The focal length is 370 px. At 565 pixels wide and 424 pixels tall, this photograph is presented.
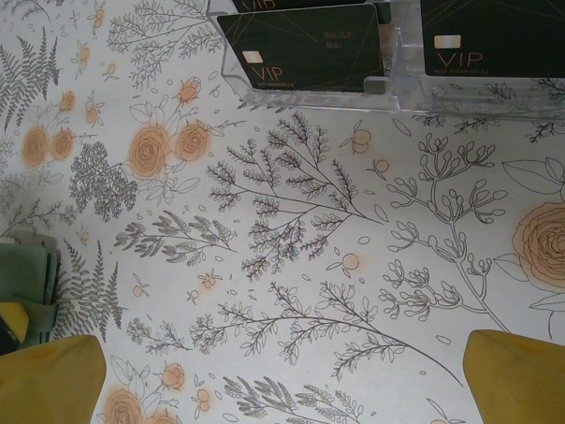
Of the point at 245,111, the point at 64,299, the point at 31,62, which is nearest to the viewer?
the point at 245,111

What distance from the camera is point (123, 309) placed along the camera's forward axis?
270 mm

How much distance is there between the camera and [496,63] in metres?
0.167

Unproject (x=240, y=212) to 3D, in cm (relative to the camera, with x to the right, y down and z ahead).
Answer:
(-2.7, 0.0, 23.5)

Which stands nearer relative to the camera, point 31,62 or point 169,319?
point 169,319

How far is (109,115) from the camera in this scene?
0.975 feet

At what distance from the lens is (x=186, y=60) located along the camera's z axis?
10.52 inches

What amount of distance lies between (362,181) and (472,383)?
127 mm

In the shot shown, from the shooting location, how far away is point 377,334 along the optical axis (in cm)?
19.2

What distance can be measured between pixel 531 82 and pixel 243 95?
16.1 centimetres

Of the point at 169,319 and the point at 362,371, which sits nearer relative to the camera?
the point at 362,371

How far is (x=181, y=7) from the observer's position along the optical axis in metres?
0.275

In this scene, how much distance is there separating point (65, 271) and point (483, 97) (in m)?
0.324

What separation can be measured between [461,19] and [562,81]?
61 mm

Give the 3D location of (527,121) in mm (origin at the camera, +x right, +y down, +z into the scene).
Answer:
(116, -43, 172)

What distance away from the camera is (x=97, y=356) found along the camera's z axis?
0.091 m

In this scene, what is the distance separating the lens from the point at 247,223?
23.2cm

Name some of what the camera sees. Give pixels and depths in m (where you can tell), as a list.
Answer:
- credit cards [300,47]: 0.189 m
- wallet [20,281]: 0.309 m
- clear slotted tray [398,80]
